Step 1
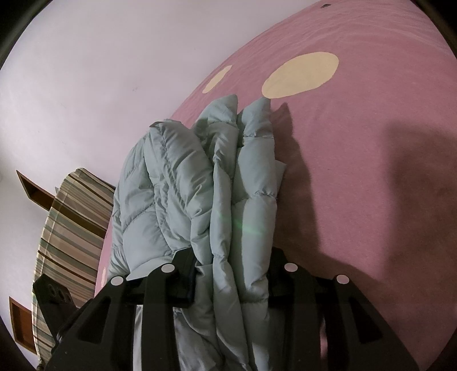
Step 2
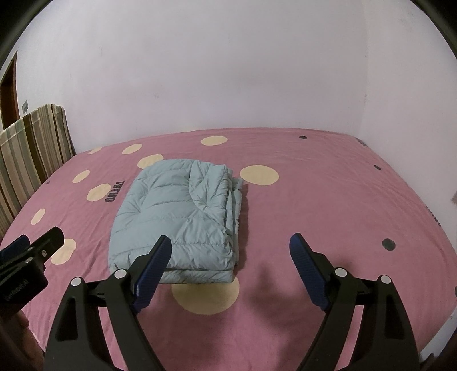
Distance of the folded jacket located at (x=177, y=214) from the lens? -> It's roughly 281 millimetres from the lens.
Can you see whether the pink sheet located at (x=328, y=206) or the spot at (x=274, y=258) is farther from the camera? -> Probably the pink sheet located at (x=328, y=206).
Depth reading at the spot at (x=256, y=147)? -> Maybe 577 millimetres.
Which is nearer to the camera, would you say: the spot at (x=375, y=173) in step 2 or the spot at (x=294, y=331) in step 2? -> The spot at (x=294, y=331) in step 2.
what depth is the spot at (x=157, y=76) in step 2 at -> 566 millimetres, roughly.
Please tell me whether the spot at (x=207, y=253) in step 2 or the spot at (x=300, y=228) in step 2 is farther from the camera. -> The spot at (x=300, y=228) in step 2 is farther.
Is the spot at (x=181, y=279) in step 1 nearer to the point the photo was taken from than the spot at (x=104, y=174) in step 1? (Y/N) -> Y.
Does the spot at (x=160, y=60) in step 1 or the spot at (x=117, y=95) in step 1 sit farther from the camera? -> The spot at (x=117, y=95) in step 1.
